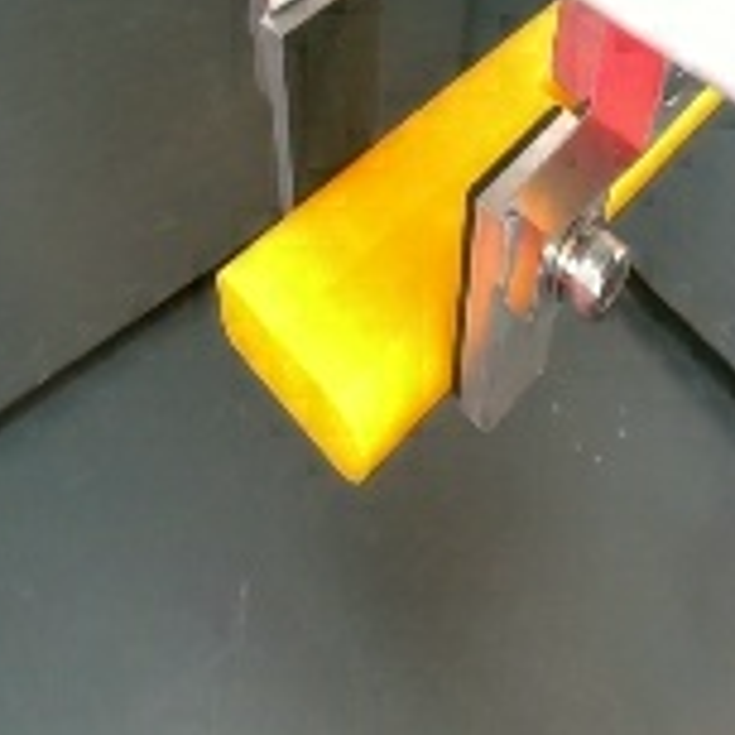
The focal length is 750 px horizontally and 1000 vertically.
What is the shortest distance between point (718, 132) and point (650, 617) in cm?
13.8

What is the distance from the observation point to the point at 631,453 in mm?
265

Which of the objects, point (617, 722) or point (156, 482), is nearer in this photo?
point (617, 722)

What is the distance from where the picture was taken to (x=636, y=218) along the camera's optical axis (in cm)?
29.2

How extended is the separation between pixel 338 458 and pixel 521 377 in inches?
1.33

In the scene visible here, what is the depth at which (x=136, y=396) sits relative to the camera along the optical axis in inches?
10.57

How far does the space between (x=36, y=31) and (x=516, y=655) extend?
0.217 metres

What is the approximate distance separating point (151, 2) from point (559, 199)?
205 mm

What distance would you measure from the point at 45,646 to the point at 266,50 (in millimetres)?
162

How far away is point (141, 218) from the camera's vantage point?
0.272 metres

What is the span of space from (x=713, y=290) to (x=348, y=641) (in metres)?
0.165

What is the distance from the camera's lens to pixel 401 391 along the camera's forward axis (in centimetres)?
12.7

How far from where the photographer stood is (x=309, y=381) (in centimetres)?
12.6

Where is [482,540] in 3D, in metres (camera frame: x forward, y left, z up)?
(0.247, -0.038, -0.043)

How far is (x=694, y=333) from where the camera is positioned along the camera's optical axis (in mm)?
290

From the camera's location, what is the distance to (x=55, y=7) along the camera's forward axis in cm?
25.3

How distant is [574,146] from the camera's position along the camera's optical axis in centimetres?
11.1

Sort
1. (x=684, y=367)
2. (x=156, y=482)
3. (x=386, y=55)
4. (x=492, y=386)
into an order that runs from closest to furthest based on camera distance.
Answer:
1. (x=492, y=386)
2. (x=156, y=482)
3. (x=684, y=367)
4. (x=386, y=55)

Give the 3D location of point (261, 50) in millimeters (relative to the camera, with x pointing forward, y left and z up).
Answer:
(135, 19, 42)

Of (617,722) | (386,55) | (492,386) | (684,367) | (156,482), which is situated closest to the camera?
(492,386)

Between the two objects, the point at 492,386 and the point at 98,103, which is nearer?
the point at 492,386

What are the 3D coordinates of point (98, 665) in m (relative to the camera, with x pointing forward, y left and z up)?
(0.223, 0.082, -0.068)

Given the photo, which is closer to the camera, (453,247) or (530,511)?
(453,247)
